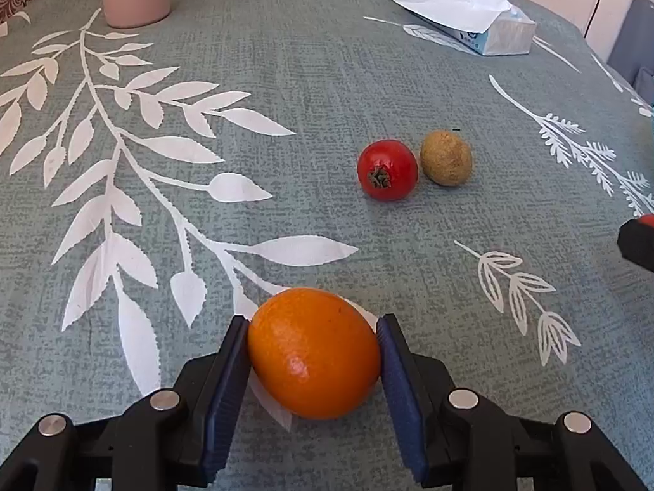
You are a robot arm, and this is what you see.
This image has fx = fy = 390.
Does hugging the left side of the frame give more or less clearance from the tissue box at pixel (512, 32) than hugging the right side?
More.

In a camera coordinate system whose z axis points into the scene, would the large tomato at pixel (386, 166) sit at a lower z than the orange at pixel (312, 349)?
No.

Would it be incorrect to say the large tomato at pixel (386, 166) sits farther from the lens than the orange at pixel (312, 349)?
No.

